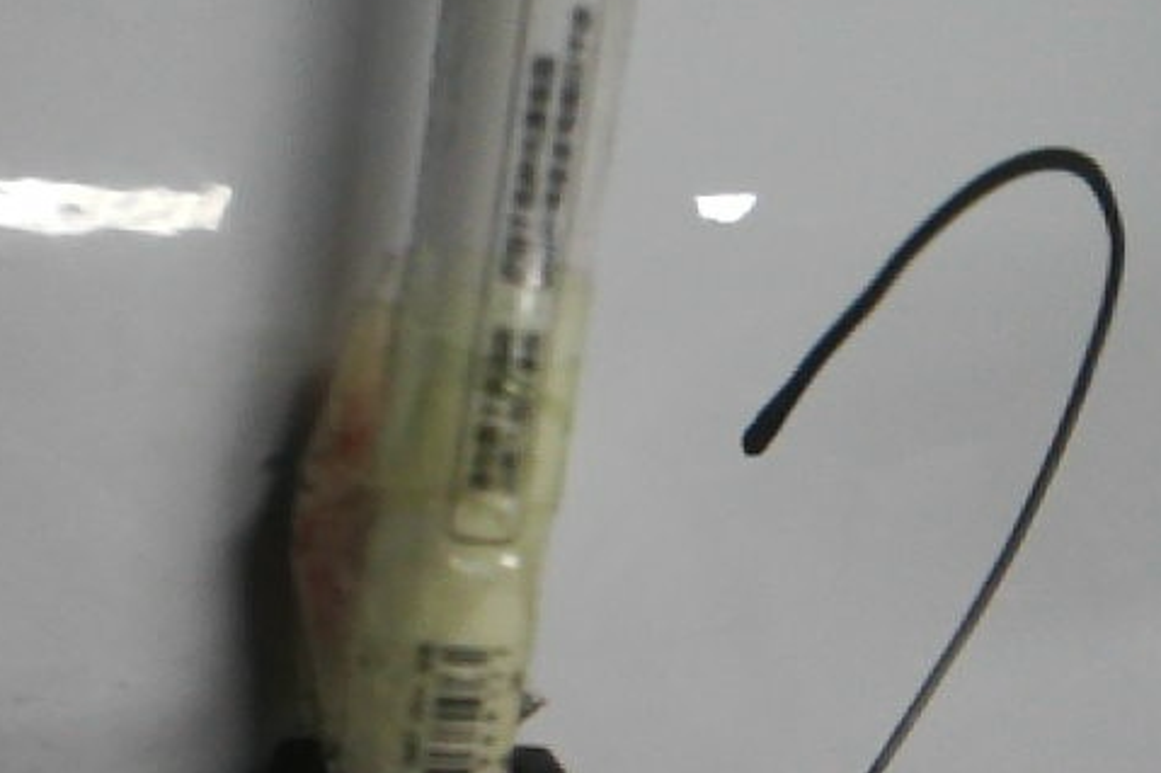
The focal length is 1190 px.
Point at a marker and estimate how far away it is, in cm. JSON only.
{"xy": [435, 468], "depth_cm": 9.1}
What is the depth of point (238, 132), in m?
0.091
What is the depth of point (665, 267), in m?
0.116
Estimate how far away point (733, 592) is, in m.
0.134
